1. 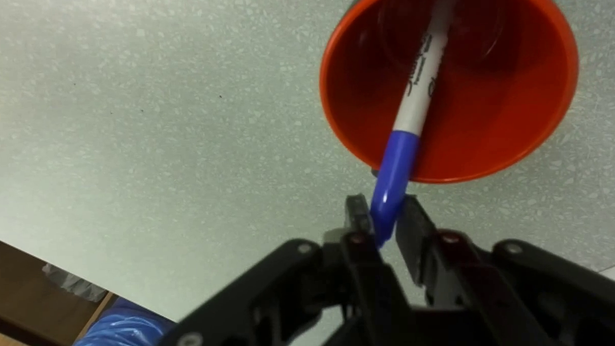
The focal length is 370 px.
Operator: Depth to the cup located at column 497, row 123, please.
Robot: Close to 6.2 inches.
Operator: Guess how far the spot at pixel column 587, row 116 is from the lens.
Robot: Maybe 8.3 inches.
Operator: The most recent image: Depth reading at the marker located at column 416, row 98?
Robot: 5.9 inches from the camera.
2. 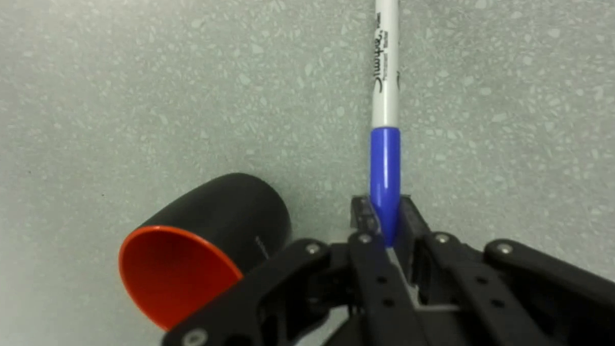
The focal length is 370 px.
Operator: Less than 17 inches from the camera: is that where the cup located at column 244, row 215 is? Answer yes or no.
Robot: Yes.
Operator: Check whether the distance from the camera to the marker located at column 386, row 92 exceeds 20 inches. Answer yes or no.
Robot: No.
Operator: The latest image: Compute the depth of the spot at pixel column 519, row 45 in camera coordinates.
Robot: Close to 7.3 inches.
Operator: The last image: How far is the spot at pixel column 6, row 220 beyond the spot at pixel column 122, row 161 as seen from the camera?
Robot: Something like 3.5 inches.
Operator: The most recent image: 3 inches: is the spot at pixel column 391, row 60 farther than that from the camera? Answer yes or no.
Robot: Yes.
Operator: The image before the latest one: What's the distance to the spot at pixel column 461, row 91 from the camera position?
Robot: I'd say 7.2 inches.
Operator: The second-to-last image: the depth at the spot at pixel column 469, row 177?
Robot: Around 6.1 inches.
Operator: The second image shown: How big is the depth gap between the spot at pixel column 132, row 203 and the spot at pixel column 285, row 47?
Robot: Just about 4.0 inches.
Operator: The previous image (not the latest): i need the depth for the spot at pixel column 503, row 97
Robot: About 6.4 inches from the camera.
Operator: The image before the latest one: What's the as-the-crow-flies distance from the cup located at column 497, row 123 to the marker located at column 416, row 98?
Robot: About 1.5 inches.
